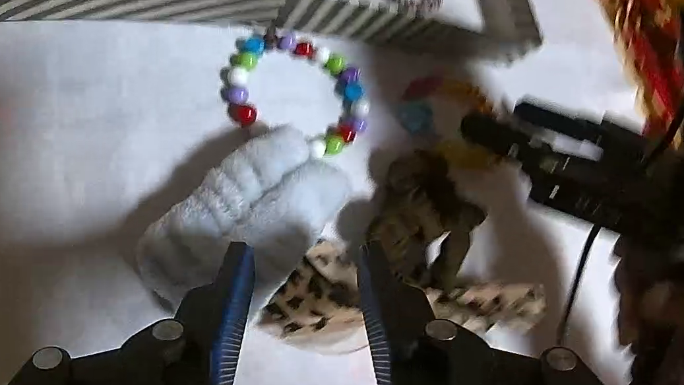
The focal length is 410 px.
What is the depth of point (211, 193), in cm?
14.0
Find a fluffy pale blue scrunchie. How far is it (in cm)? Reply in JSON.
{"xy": [268, 196], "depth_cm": 14.2}
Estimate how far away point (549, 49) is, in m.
0.306
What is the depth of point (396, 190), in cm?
19.2
